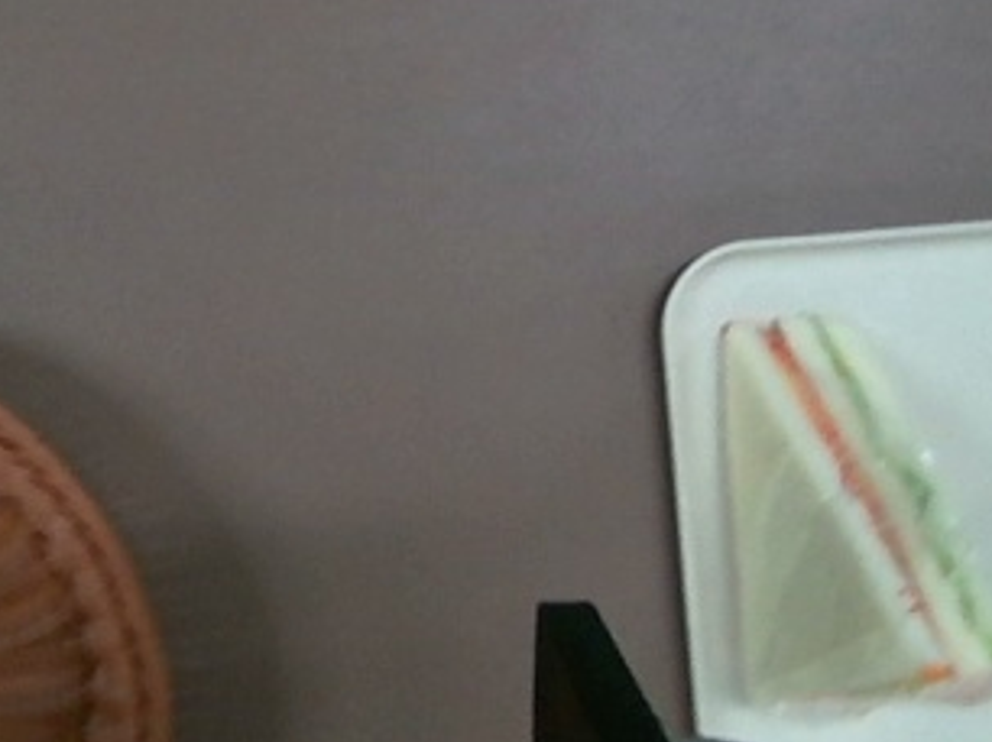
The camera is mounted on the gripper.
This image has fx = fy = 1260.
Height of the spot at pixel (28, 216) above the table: 0.0 cm.
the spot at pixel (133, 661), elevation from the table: 5.4 cm.
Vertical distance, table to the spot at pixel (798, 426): 4.1 cm.
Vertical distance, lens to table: 50.1 cm.
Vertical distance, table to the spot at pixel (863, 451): 5.0 cm.
